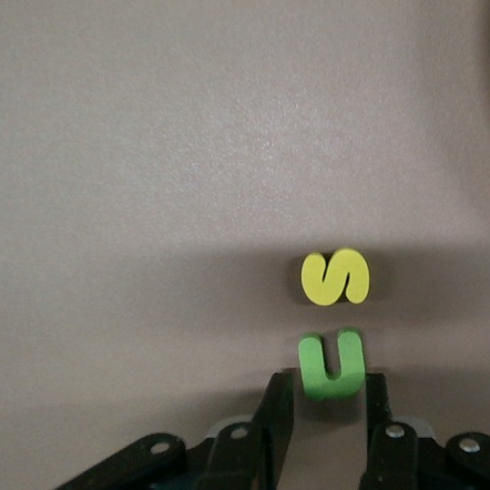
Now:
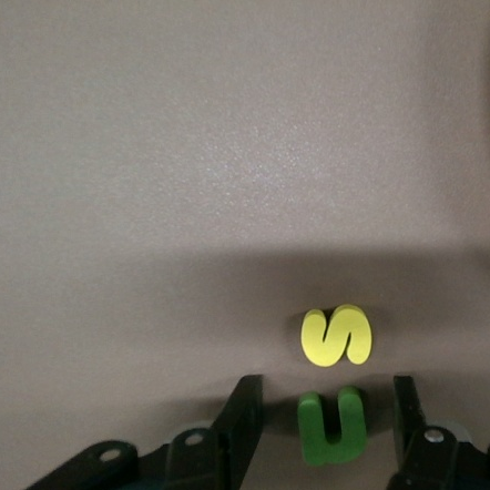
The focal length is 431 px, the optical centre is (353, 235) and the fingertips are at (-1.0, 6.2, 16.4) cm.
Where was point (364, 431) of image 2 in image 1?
[362, 369]
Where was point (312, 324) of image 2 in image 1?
[311, 264]
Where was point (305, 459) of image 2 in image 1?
[306, 393]
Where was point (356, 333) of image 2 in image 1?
[354, 273]
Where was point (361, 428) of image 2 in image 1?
[360, 366]
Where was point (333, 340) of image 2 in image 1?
[332, 280]
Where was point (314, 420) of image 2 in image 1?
[314, 357]
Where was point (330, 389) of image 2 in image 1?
[330, 327]
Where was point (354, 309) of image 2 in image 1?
[352, 251]
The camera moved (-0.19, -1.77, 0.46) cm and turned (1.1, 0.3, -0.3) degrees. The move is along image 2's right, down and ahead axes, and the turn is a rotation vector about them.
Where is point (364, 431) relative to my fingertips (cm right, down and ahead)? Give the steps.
In image 1: (362, 369)
Lens distortion: small
With the camera's turn undone = (362, 369) rotated by (-1.1, -0.3, 0.3) degrees = (359, 378)
Disparity in y = 378 - 431 = -53 px
Pixels from centre = 378 - 235 = 143 px
Depth = (focal length * move down - pixels from centre * move ahead) / disparity = (431 * (-1.77) - 143 * 0.46) / (-53) = (-762.87 - 65.78) / (-53) = -828.65 / (-53) = 15.6 cm
Right of the camera = (x - centre x) * depth / focal length = (364 - 353) * 15.6 / 431 = 0.4 cm
Down from the camera = (y - centre y) * depth / focal length = (431 - 235) * 15.6 / 431 = 7.1 cm
Offset = (right, down, depth) - fingertips = (0.4, 7.1, 15.6) - (-1.0, 6.2, 16.4) = (1.4, 0.9, -0.8) cm
Between the fingers? yes
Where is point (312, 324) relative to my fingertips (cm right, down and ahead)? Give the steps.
In image 1: (311, 264)
Lens distortion: small
With the camera's turn undone = (311, 264) rotated by (-1.1, -0.3, 0.3) degrees = (308, 272)
Disparity in y = 272 - 324 = -52 px
Pixels from centre = 272 - 235 = 37 px
Depth = (focal length * move down - pixels from centre * move ahead) / disparity = (431 * (-1.77) - 37 * 0.46) / (-52) = (-762.87 - 17.02) / (-52) = -779.89 / (-52) = 15.0 cm
Right of the camera = (x - centre x) * depth / focal length = (312 - 353) * 15.0 / 431 = -1.4 cm
Down from the camera = (y - centre y) * depth / focal length = (324 - 235) * 15.0 / 431 = 3.1 cm
Offset = (right, down, depth) - fingertips = (-1.4, 3.1, 15.0) - (-1.0, 6.2, 16.4) = (-0.4, -3.1, -1.4) cm
Between the fingers? no
